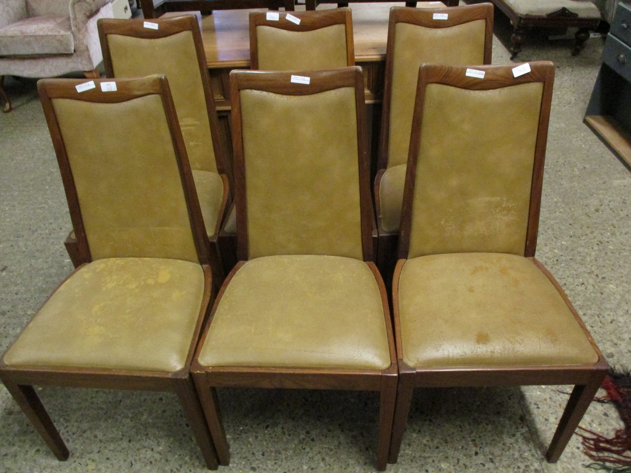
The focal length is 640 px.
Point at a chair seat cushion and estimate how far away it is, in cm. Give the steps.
Position in the image: (485, 313)
Endpoints: (398, 298), (583, 332)
Apparent size = sqrt((583 - 398)^2 + (332 - 298)^2) = 188 px
Physical size: about 45.1 cm
Depth = focal length * physical size / apparent size = 640 * 45.1 / 188 = 153.5 cm
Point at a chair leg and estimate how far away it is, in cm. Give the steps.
Position in the image: (213, 416)
Endpoints: (198, 373), (227, 464)
Apparent size = sqrt((227 - 198)^2 + (464 - 373)^2) = 96 px
Physical size: about 23.5 cm
Depth = focal length * physical size / apparent size = 640 * 23.5 / 96 = 156.7 cm
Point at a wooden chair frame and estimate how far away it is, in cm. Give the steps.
Position in the image: (493, 374)
Endpoints: (477, 68), (552, 462)
Apparent size = sqrt((552 - 477)^2 + (462 - 68)^2) = 401 px
Physical size: about 96.2 cm
Depth = focal length * physical size / apparent size = 640 * 96.2 / 401 = 153.5 cm
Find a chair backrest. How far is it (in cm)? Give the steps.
Position in the image: (476, 159)
Endpoints: (453, 252), (499, 67)
Apparent size = sqrt((499 - 453)^2 + (252 - 67)^2) = 191 px
Physical size: about 48.1 cm
Depth = focal length * physical size / apparent size = 640 * 48.1 / 191 = 161.2 cm
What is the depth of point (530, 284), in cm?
160.4
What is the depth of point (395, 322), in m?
1.558
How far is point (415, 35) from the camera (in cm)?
207.6
